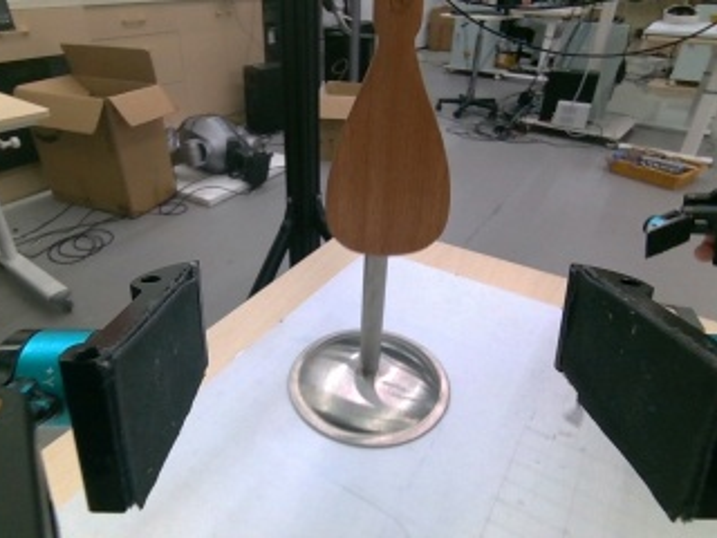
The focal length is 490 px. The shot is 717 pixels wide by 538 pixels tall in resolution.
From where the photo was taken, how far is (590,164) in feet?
9.561

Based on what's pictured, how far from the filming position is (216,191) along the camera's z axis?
2330mm

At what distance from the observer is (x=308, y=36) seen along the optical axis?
50.14 inches

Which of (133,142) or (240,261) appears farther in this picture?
(133,142)

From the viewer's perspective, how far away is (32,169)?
7.455ft

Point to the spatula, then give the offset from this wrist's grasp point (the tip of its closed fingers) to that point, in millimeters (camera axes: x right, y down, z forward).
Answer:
(388,144), offset (13, -79, 166)

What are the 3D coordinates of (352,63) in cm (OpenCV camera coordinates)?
(-4.6, -150.7, 357.0)

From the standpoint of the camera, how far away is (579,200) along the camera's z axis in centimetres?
245.0

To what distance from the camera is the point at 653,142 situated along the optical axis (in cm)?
330.9

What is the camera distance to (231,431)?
15.86 inches

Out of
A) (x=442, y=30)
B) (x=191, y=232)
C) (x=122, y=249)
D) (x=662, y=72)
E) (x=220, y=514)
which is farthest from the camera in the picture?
(x=442, y=30)

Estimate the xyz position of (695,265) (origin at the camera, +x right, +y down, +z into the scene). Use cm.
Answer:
(128.6, -1.3, 191.5)

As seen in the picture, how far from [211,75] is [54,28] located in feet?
3.246

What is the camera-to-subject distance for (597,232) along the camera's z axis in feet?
7.051

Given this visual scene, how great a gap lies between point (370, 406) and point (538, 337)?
210mm

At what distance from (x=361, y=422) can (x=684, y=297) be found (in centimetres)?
173.8

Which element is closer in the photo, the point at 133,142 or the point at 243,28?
the point at 133,142

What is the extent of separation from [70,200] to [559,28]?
12.592 feet
